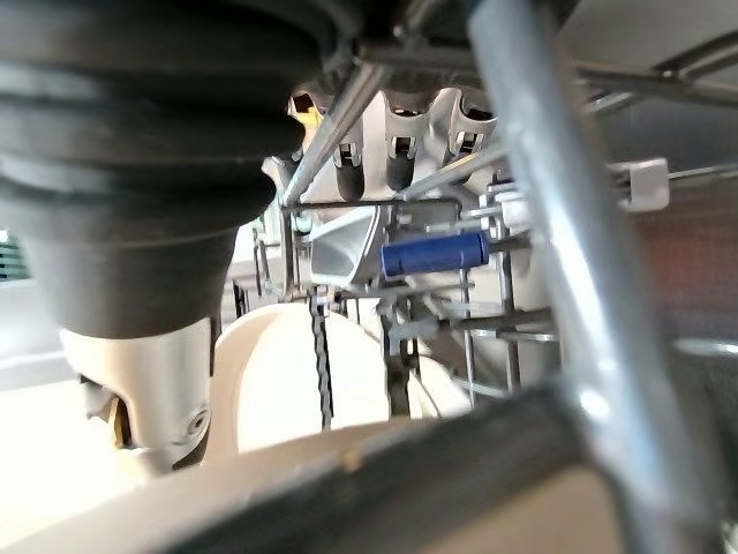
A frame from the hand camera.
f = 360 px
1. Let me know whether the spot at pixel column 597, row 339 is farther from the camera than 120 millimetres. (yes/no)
no
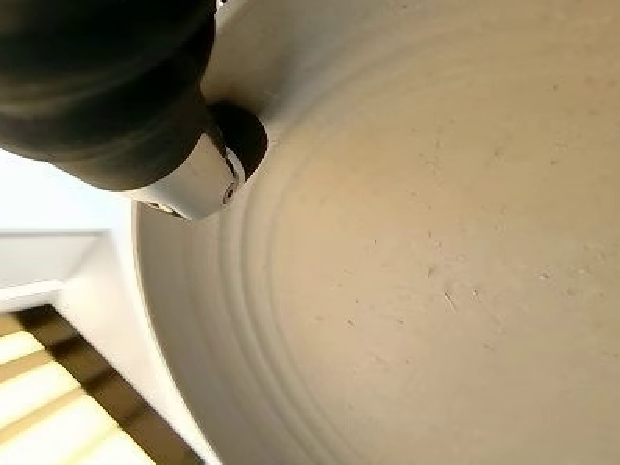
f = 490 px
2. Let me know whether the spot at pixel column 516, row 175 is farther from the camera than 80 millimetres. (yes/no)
yes
